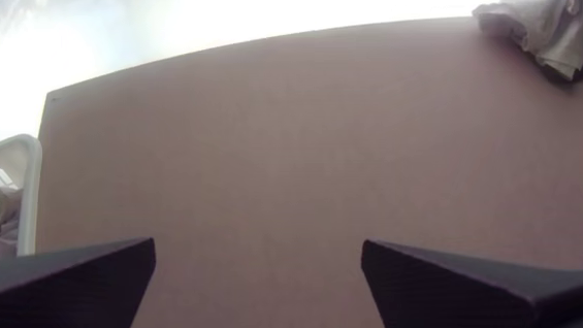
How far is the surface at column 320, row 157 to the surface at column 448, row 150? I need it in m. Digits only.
0.178
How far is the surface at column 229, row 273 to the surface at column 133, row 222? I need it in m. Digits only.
0.128
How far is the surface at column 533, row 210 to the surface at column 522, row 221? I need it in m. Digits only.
0.030
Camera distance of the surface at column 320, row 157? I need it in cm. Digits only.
43.3
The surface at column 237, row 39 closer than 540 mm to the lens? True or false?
False.
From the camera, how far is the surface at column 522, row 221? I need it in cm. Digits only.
38.7
